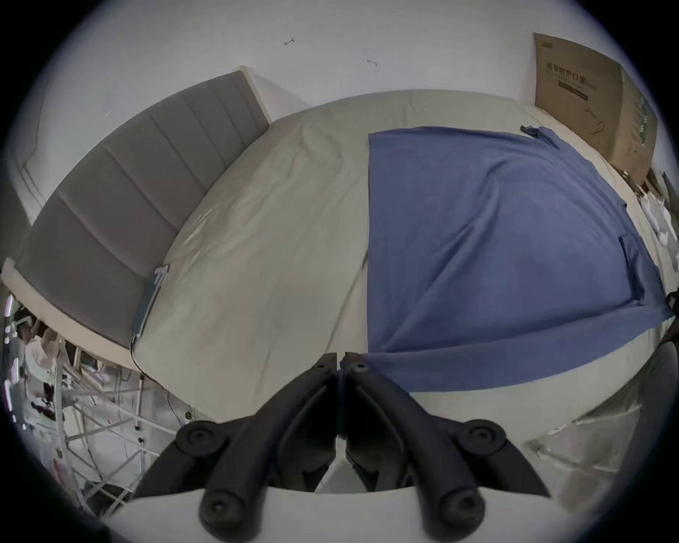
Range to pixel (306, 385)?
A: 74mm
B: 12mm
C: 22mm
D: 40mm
A: 74mm
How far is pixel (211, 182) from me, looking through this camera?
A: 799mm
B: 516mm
B: 516mm
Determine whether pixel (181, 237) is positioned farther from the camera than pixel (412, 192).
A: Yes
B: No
A: Yes
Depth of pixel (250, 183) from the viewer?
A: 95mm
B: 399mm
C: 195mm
B: 399mm
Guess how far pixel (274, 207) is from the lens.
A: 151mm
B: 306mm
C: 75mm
B: 306mm
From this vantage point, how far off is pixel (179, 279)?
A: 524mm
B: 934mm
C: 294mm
C: 294mm
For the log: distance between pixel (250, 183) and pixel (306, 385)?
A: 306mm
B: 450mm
B: 450mm
